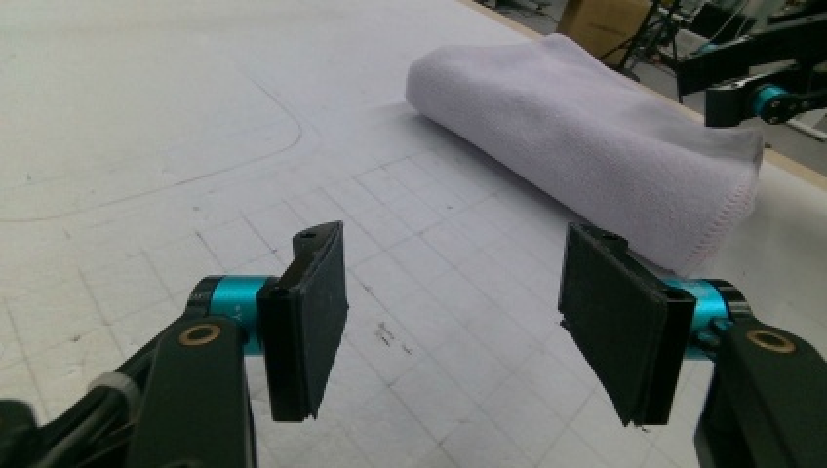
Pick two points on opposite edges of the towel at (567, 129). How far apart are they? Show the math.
Actual size: about 18.0 cm
Endpoints: (421, 58), (743, 215)
Apparent size = sqrt((743 - 421)^2 + (215 - 58)^2) = 358 px
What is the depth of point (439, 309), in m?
0.17
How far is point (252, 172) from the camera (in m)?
0.20
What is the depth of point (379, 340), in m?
0.15
